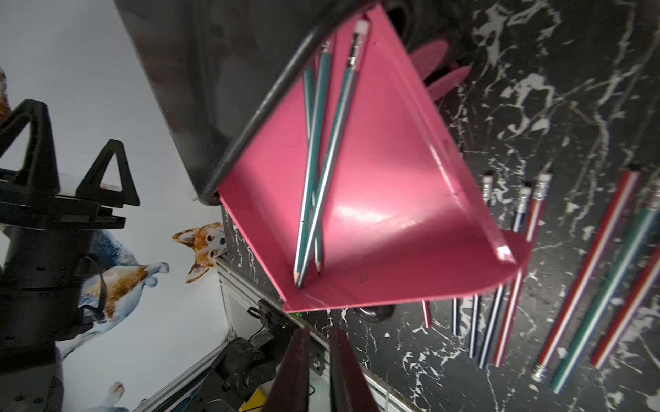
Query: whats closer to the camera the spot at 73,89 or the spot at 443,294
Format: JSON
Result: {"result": "spot at 443,294"}
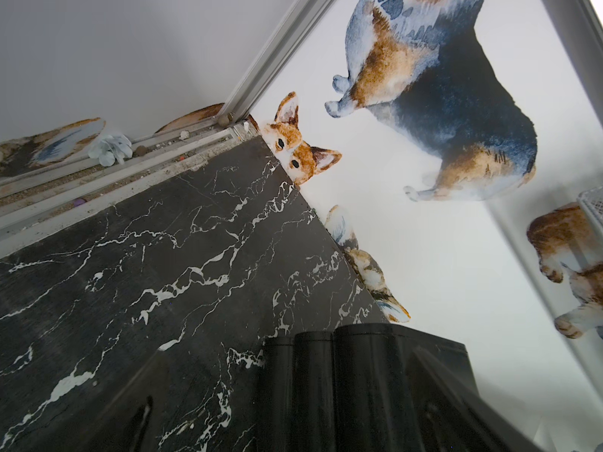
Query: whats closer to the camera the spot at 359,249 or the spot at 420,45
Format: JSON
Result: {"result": "spot at 420,45"}
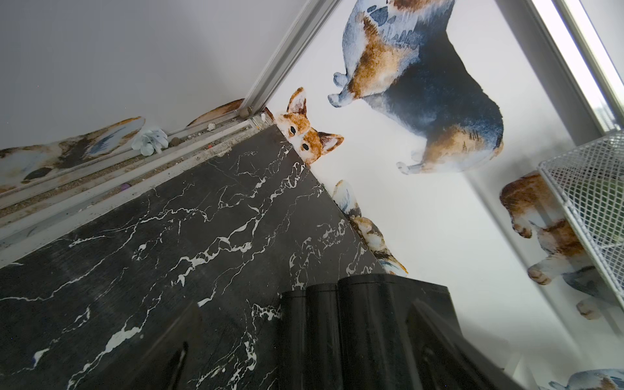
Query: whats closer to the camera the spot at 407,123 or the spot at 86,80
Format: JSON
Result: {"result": "spot at 86,80"}
